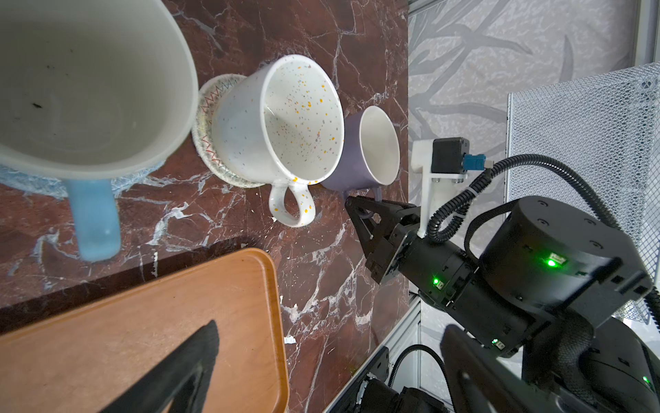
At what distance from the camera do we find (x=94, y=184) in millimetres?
94

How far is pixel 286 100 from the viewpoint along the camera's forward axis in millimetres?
234

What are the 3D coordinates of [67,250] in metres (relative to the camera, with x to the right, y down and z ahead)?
(-0.179, 0.028, 0.158)

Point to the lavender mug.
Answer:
[344, 161]

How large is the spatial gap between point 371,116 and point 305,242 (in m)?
0.178

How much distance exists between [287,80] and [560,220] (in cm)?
22.4

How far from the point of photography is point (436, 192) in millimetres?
224

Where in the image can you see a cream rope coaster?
[207, 118]

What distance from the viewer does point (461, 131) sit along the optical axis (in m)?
0.561

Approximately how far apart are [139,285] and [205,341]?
5.48 inches

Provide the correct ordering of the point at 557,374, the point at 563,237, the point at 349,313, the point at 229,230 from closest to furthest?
the point at 563,237
the point at 557,374
the point at 229,230
the point at 349,313

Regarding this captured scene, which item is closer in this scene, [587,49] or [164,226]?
[164,226]

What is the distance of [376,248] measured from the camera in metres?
0.247

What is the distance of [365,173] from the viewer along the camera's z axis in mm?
268

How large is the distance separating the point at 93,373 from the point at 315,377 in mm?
274

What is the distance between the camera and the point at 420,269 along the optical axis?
0.228 m

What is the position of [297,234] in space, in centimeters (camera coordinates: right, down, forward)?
(-4.2, 3.7, 31.5)

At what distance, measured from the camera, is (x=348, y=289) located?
16.17 inches

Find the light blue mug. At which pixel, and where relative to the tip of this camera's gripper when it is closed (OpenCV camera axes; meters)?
(71, 89), offset (-0.170, -0.123, 0.060)

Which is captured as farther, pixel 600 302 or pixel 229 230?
pixel 229 230
